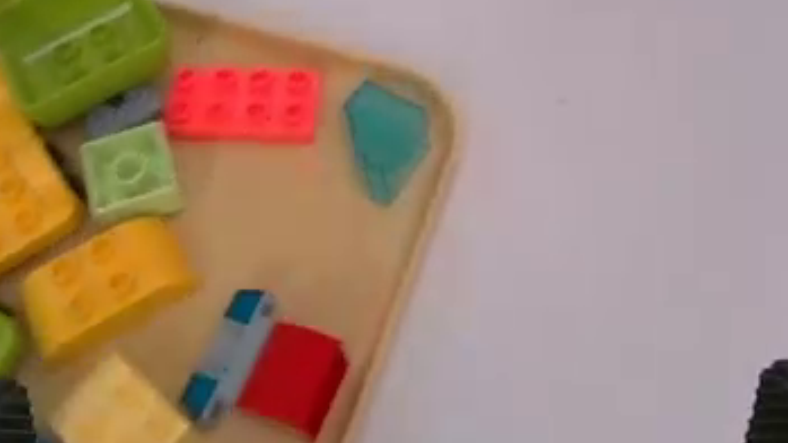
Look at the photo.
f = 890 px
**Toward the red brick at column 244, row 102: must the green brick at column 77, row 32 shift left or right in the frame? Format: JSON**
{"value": "right"}

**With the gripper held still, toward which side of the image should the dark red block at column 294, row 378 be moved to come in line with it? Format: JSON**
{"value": "right"}

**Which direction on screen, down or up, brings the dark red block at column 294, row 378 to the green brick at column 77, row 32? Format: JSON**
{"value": "up"}

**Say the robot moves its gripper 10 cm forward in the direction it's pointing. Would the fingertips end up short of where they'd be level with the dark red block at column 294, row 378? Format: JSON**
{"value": true}

